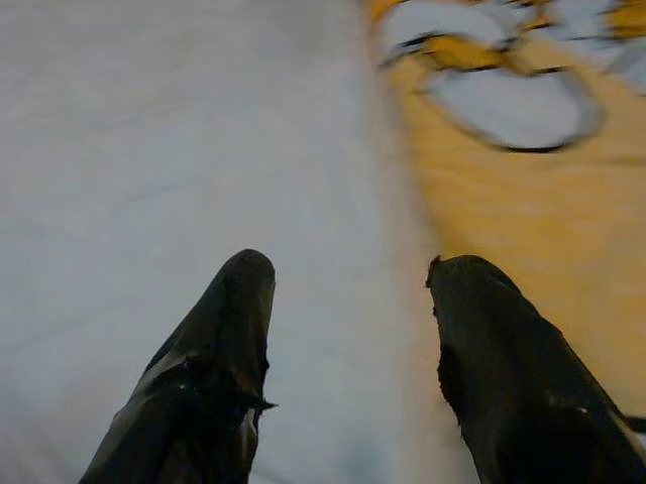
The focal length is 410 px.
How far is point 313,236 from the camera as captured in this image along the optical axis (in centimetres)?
29.7

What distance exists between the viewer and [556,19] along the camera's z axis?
476 millimetres

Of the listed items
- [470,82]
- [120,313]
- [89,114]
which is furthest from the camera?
[89,114]

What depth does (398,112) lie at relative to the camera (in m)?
0.397

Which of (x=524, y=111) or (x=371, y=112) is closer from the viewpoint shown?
(x=524, y=111)

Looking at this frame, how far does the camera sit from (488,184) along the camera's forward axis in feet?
0.893

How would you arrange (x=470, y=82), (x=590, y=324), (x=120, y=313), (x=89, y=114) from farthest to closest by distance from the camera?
(x=89, y=114)
(x=470, y=82)
(x=120, y=313)
(x=590, y=324)

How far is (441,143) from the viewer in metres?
0.314

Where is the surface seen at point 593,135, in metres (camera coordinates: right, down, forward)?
(0.203, -0.078, 0.300)

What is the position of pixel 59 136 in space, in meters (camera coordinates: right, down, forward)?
(-0.260, -0.102, 0.400)

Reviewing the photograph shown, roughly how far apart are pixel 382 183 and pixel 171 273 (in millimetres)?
176

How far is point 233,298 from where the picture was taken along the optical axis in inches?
3.13

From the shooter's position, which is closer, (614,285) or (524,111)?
(614,285)

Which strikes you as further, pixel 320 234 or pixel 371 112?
pixel 371 112

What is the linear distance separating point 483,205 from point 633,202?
3.79 inches

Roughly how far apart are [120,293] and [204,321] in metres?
0.235

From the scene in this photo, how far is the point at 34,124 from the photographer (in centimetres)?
41.7

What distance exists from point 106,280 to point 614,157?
1.211ft

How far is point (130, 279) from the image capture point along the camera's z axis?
0.282m

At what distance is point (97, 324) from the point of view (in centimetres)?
26.5

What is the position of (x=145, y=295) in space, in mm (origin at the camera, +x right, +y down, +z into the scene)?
(-119, 38, 274)

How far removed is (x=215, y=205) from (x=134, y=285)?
87 millimetres

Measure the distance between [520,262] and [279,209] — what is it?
0.175 metres
